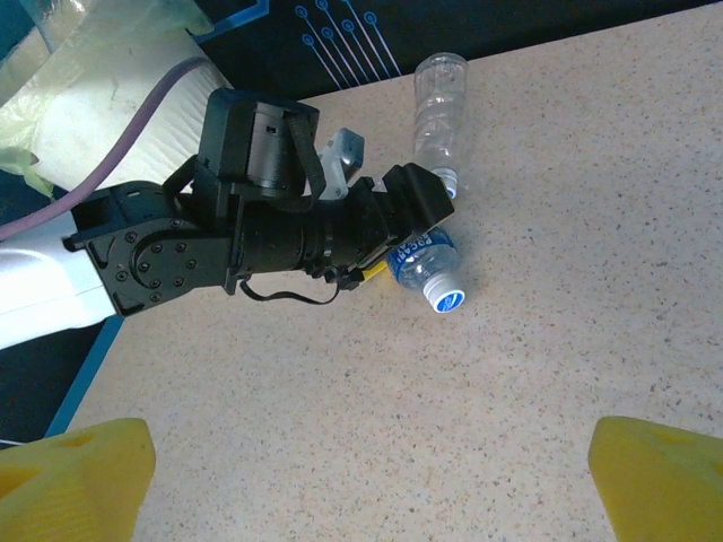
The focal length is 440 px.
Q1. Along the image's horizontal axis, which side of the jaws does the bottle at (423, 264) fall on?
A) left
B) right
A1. B

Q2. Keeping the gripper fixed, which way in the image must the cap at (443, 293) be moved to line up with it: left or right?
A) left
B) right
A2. A

